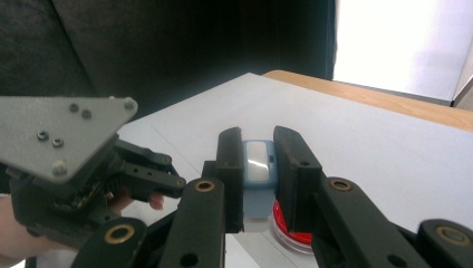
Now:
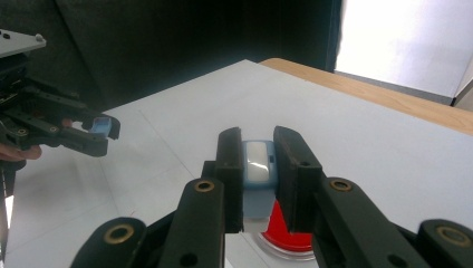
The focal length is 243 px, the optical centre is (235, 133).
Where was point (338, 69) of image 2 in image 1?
[337, 79]
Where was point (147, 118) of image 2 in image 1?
[159, 132]
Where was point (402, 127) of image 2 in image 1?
[405, 128]
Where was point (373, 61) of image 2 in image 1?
[370, 69]
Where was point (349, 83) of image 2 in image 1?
[350, 89]
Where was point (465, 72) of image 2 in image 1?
[461, 75]
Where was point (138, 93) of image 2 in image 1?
[143, 110]
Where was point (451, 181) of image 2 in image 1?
[456, 175]
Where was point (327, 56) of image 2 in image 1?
[326, 66]
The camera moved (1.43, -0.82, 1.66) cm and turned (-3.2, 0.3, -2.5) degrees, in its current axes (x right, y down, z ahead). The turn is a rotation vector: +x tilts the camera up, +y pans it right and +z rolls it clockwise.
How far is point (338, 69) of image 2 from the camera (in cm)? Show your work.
In image 1: (337, 79)
Lens distortion: small
Corrected for the turn = (337, 79) rotated by (3.2, -0.3, 2.5) degrees = (339, 69)
Shift in x = 339 - 338 = 1 px, too small to triangulate
Estimated depth ≈ 168.4 cm
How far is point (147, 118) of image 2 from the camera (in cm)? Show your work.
In image 1: (159, 132)
Lens distortion: small
Corrected for the turn = (159, 132) rotated by (3.2, -0.3, 2.5) degrees = (158, 115)
Shift in x = 158 - 147 = 11 px
Pixels from centre = 158 - 235 = -77 px
Depth = (focal length * move right - pixels from centre * move ahead) / shift = (243 * 1.43 - (-77) * 1.66) / 11 = (347.49 - (-127.82)) / 11 = 475.31 / 11 = 43.2 cm
